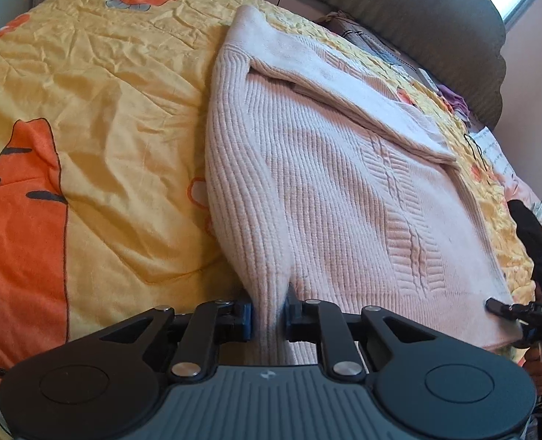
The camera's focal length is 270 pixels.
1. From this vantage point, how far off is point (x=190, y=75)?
24.0 centimetres.
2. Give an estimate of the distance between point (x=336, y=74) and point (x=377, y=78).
15.6 centimetres.
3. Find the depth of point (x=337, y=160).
24.7 centimetres.
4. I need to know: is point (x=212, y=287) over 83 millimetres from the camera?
Yes.
